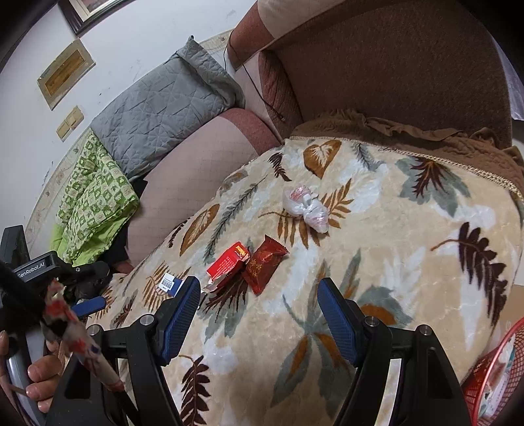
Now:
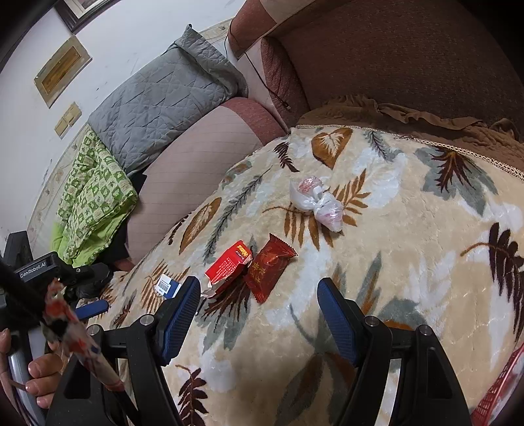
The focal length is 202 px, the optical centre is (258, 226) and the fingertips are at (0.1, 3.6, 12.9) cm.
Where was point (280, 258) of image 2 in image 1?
[274, 255]
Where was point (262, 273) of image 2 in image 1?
[258, 268]
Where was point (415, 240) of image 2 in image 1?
[390, 239]
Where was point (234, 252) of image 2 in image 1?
[233, 252]
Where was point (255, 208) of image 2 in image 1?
[251, 213]
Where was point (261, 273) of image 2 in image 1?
[258, 268]
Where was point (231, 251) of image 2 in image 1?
[230, 251]
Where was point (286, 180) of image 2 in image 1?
[279, 189]
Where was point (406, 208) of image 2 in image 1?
[384, 212]
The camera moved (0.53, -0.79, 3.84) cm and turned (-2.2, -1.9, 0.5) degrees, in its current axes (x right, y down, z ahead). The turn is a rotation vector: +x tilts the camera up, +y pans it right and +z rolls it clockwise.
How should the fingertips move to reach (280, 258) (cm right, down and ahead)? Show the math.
Match in image 1: (274, 255)
Lens distortion: small
With the camera's turn undone = (274, 255) rotated by (2.2, 1.9, -0.5) degrees = (281, 247)
Shift in y = 247 - 258 = -11 px
Pixels from centre = 247 - 226 = 21 px
Depth = (focal length · move down - pixels from centre · move ahead) / shift = (202 · (-0.79) - 21 · 3.84) / (-11) = (-159.58 - 80.64) / (-11) = -240.22 / (-11) = 21.8 cm
Right of the camera = (x - centre x) · depth / focal length = (280 - 258) · 21.8 / 202 = 2.4 cm
Down from the camera = (y - centre y) · depth / focal length = (258 - 226) · 21.8 / 202 = 3.5 cm
From the fingertips = (right, down, depth) - fingertips = (2.4, 3.5, 21.8) - (0.1, 3.6, 12.9) = (2.3, -0.1, 8.9) cm
Between the fingers? no
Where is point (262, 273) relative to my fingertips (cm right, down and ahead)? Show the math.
Match in image 1: (258, 268)
Lens distortion: small
With the camera's turn undone = (258, 268) rotated by (2.2, 1.9, -0.5) degrees = (265, 260)
Shift in y = 260 - 273 = -13 px
Pixels from centre = 260 - 226 = 34 px
Depth = (focal length · move down - pixels from centre · move ahead) / shift = (202 · (-0.79) - 34 · 3.84) / (-13) = (-159.58 - 130.56) / (-13) = -290.14 / (-13) = 22.3 cm
Right of the camera = (x - centre x) · depth / focal length = (262 - 258) · 22.3 / 202 = 0.4 cm
Down from the camera = (y - centre y) · depth / focal length = (273 - 226) · 22.3 / 202 = 5.2 cm
From the fingertips = (right, down, depth) - fingertips = (0.4, 5.2, 22.3) - (0.1, 3.6, 12.9) = (0.3, 1.6, 9.4) cm
Between the fingers? no
